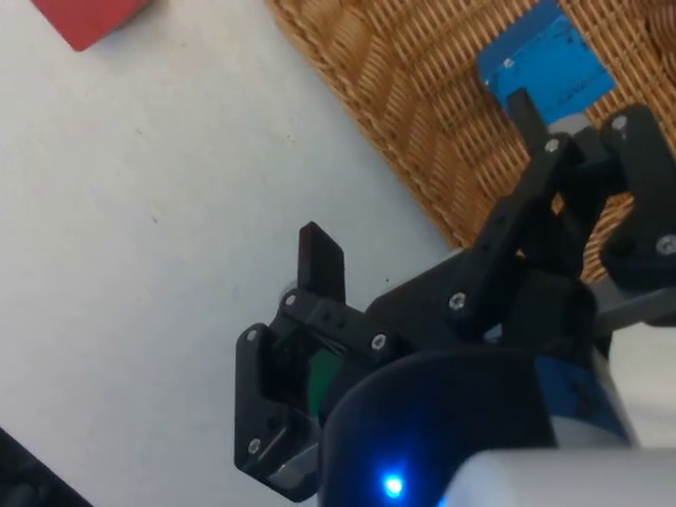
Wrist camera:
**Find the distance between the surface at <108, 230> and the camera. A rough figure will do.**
49cm

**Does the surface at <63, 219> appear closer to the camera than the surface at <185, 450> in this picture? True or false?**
true

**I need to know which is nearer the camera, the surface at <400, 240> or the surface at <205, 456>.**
the surface at <400, 240>

